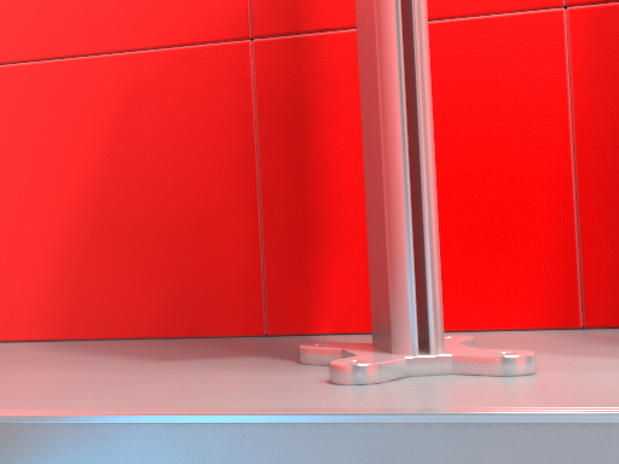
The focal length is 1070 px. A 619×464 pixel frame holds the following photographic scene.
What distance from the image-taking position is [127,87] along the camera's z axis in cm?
184

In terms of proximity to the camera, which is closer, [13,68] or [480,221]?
[480,221]

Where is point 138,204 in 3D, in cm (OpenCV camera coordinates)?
(-30, -5, 183)

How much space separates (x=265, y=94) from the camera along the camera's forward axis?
1.80 meters

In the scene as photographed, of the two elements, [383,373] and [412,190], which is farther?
[412,190]

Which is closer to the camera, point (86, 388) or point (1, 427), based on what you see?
point (1, 427)

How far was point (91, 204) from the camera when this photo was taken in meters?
1.85

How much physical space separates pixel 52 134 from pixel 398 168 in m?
0.83

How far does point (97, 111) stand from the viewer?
1.85 metres

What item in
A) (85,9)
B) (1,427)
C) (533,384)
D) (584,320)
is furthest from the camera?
(85,9)

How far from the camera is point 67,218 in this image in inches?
73.1

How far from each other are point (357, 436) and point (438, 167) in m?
0.84

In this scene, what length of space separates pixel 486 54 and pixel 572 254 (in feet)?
1.11

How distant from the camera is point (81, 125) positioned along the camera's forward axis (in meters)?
1.85

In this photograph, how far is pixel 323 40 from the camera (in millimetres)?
1780

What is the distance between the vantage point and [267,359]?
4.78 feet

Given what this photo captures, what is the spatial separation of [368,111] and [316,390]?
0.37m

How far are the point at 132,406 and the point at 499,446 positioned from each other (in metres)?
0.36

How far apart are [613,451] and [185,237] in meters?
1.01

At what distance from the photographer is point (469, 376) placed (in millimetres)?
1216

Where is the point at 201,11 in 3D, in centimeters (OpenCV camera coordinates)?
(-18, -38, 181)

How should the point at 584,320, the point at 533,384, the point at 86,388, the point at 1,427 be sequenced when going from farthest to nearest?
the point at 584,320 → the point at 86,388 → the point at 533,384 → the point at 1,427

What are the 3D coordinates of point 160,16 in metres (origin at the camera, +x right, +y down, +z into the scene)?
(-0.26, -0.37, 1.83)
